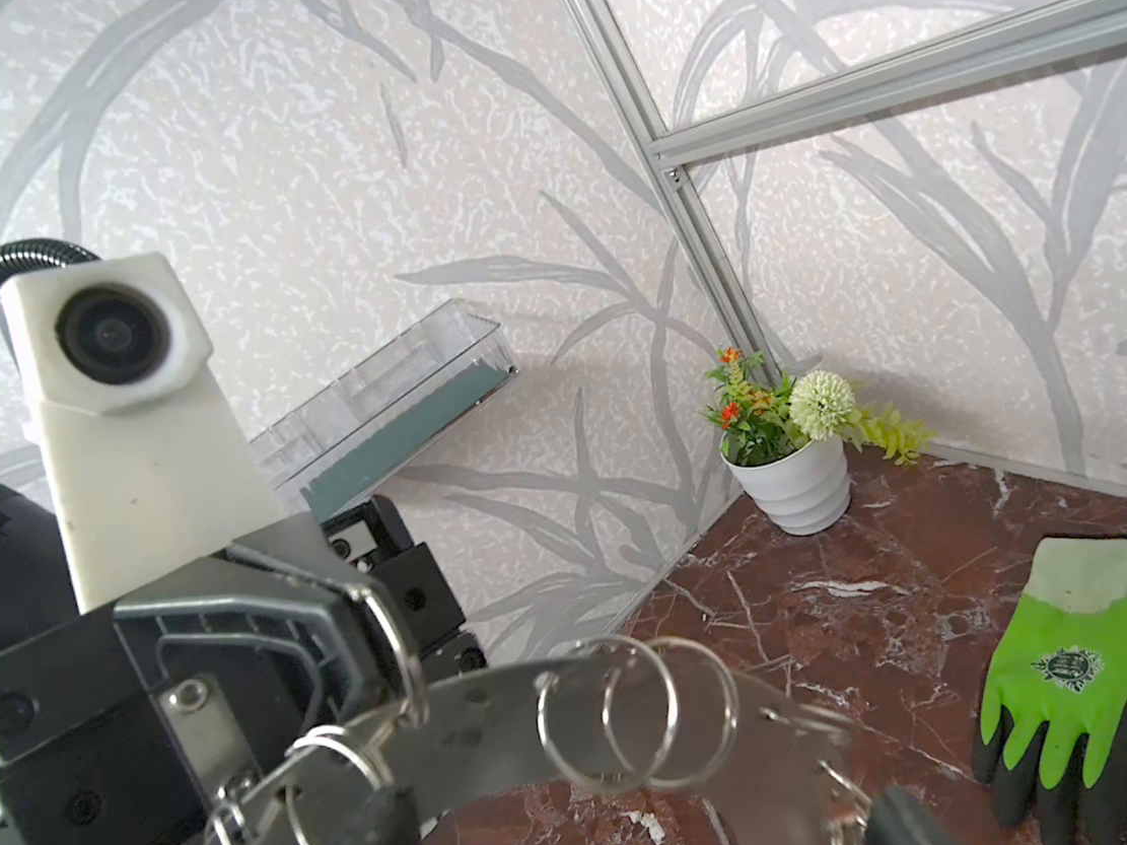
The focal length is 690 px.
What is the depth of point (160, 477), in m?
0.172
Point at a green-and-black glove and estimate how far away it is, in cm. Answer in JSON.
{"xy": [1059, 704], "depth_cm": 48.6}
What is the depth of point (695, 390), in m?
0.939
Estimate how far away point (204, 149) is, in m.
0.626
